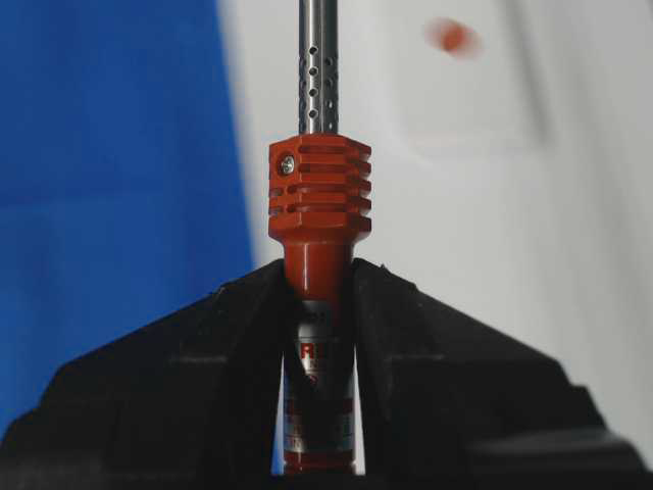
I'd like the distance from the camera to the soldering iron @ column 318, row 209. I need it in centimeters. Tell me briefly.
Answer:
Maybe 14.5 centimetres.
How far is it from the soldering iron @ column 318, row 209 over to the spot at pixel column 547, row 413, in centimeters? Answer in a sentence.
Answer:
That's roughly 8.2 centimetres.
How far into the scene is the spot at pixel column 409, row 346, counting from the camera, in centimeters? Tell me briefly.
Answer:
Maybe 8.9 centimetres.
